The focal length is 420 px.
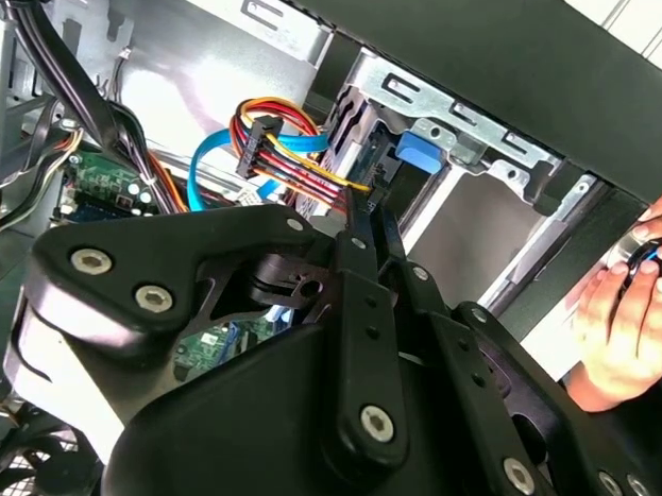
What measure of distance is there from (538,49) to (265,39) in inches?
3.19

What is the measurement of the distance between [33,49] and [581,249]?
8.74 inches

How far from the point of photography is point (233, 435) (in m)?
0.060

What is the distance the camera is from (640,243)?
0.358 m

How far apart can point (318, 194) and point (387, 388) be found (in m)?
0.104

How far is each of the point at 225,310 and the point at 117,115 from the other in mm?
163

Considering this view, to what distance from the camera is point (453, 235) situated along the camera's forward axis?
262 mm

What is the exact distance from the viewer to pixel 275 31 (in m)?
0.121

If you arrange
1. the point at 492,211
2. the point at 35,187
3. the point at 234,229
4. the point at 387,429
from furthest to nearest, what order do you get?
the point at 35,187
the point at 492,211
the point at 234,229
the point at 387,429

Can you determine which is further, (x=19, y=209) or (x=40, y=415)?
(x=40, y=415)

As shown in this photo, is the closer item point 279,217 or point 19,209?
point 279,217

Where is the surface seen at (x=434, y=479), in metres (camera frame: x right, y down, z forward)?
(0.017, 0.038, 0.069)

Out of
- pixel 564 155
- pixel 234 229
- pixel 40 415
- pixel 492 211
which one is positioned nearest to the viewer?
pixel 234 229

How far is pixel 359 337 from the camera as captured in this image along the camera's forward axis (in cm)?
8.1

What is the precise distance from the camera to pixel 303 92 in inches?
11.47

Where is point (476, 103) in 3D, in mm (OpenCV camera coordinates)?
(46, -45, 131)

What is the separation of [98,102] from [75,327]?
0.472 ft

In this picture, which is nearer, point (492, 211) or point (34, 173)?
point (492, 211)

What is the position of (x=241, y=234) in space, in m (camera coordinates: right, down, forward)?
(-0.021, -0.003, 0.098)

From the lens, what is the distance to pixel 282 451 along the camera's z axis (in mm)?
62

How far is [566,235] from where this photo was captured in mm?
160

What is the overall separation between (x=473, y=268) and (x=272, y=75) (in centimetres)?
18.2

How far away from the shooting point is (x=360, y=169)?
16.9 cm
